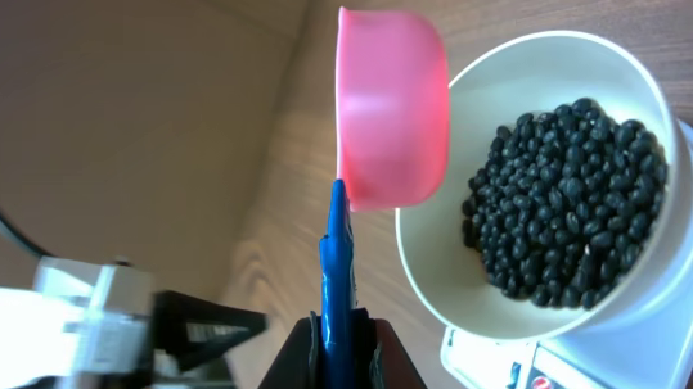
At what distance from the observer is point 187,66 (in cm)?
84.1

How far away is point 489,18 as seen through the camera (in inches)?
15.79

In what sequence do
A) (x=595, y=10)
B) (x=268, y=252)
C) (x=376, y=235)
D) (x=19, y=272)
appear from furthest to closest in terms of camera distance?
(x=19, y=272) > (x=268, y=252) > (x=376, y=235) > (x=595, y=10)

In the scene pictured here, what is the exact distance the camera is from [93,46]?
0.775 metres

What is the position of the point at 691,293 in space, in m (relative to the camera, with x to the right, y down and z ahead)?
(0.170, 0.049, 0.205)

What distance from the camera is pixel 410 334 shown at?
1.316ft

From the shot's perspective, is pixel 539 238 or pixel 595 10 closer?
pixel 539 238

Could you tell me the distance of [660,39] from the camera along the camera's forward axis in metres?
0.263

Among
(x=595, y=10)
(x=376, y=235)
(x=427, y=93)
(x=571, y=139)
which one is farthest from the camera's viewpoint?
(x=376, y=235)

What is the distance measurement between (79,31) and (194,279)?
21.73 inches

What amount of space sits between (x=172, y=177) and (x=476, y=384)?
75.6cm

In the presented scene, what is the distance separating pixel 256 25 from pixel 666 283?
85.6cm

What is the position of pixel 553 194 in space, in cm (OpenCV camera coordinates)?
(11.8, 0.0, 23.6)

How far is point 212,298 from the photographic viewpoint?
977 mm

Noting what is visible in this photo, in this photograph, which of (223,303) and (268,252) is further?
(223,303)

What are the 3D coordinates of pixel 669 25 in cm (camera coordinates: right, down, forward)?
(20.5, -10.8, 26.0)

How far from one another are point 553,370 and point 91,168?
2.825ft

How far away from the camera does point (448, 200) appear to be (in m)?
0.304

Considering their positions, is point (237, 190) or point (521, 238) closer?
point (521, 238)

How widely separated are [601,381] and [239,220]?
82.0 cm

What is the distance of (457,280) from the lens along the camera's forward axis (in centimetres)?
27.2

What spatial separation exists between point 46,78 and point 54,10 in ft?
0.404

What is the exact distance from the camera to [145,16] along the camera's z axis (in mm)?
795
